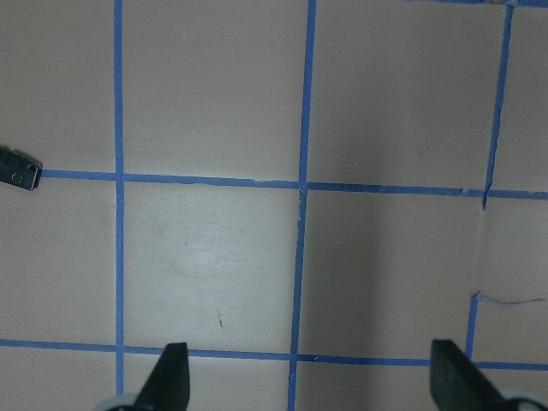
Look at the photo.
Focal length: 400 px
pixel column 292, row 275 distance to camera: 535 mm
pixel column 75, row 339 camera depth: 548 mm
pixel column 202, row 87 camera range: 502 mm
camera-to-pixel column 510, row 261 distance: 531 mm
measured depth of pixel column 210, row 151: 513 mm
